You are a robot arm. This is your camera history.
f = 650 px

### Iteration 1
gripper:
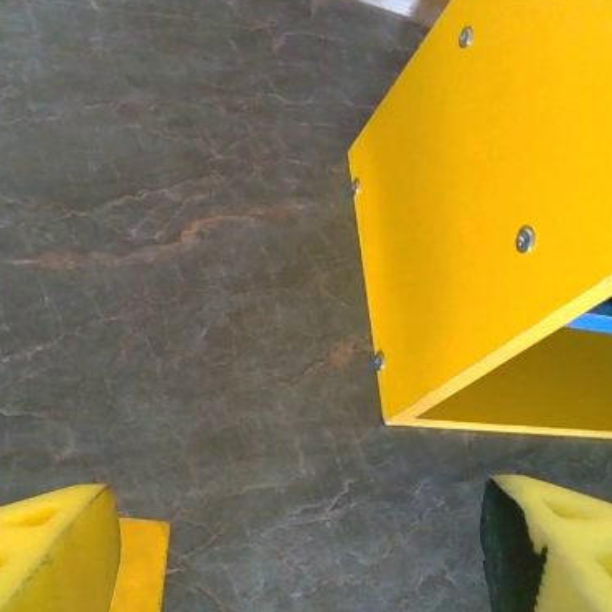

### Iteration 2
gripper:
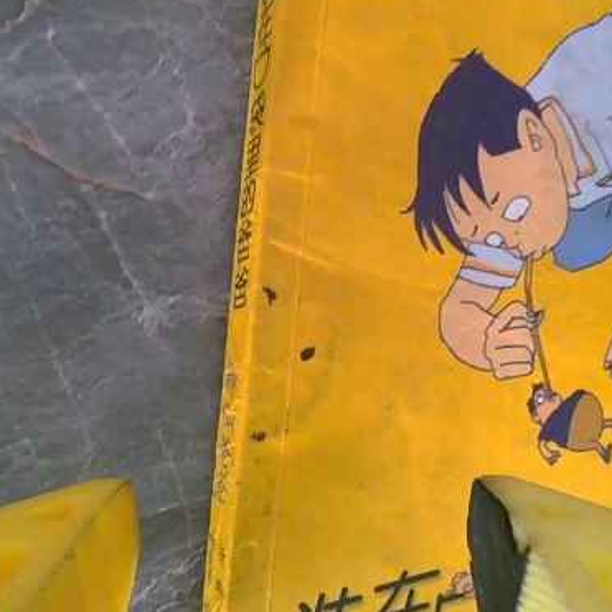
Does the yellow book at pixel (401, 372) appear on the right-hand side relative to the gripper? yes
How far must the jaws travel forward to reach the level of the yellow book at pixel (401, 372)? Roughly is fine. ~27 mm
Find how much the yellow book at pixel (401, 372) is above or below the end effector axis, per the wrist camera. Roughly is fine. 6 mm up
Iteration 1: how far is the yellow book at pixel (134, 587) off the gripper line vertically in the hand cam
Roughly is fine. 158 mm down
